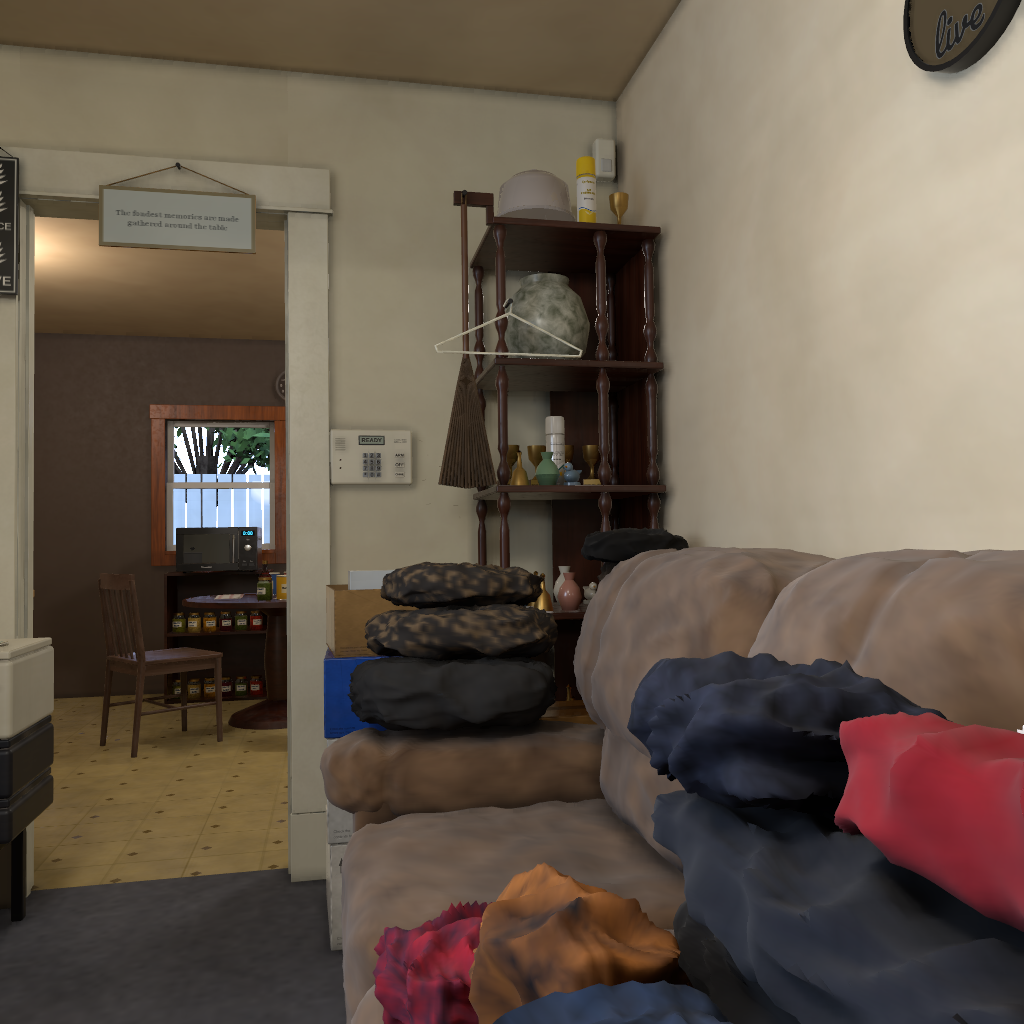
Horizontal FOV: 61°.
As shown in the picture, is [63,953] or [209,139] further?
[209,139]

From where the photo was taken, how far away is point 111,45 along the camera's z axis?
2550mm

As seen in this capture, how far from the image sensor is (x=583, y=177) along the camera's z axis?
2504 mm

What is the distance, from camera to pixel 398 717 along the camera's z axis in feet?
5.69

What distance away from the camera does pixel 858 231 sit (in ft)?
5.22

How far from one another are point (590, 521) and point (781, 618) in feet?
5.54

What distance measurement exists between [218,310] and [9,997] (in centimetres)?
425.2

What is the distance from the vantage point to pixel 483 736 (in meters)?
1.82

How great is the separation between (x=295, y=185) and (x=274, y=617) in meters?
2.92

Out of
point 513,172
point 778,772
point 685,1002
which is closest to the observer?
point 685,1002

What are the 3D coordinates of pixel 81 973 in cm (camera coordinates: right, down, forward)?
(-101.9, 109.2, 205.6)

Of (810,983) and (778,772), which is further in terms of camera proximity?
(778,772)

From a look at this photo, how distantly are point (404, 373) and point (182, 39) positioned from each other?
3.751 feet

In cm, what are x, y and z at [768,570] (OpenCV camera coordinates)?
(40.3, 9.2, 136.6)

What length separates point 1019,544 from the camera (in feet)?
4.02

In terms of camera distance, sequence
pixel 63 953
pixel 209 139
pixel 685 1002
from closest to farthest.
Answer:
pixel 685 1002
pixel 63 953
pixel 209 139

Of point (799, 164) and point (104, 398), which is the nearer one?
point (799, 164)

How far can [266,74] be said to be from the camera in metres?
2.69

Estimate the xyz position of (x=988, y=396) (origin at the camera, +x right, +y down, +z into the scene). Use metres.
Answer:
(0.703, -0.170, 1.281)

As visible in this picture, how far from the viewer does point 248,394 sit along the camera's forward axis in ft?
20.27

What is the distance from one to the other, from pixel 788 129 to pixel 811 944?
1.77m

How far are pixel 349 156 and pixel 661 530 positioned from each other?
155.9 centimetres

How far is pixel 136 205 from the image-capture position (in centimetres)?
255.1
